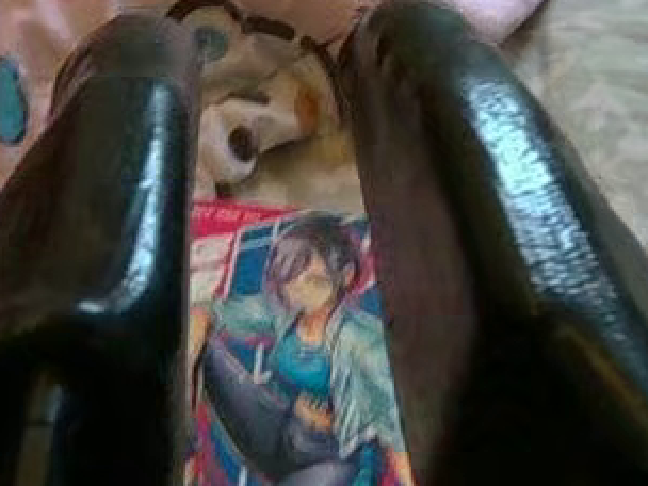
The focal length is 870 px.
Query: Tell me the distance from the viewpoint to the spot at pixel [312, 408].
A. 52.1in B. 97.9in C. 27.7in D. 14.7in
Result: D. 14.7in
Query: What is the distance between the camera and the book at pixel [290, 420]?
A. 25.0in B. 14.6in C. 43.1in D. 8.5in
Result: B. 14.6in
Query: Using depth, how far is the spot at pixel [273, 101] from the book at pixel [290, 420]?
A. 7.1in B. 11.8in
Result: A. 7.1in
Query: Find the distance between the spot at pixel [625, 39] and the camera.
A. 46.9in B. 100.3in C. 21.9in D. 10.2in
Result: C. 21.9in
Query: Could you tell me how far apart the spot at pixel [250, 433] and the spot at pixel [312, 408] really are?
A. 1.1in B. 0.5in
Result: A. 1.1in
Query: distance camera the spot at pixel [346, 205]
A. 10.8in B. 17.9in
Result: B. 17.9in
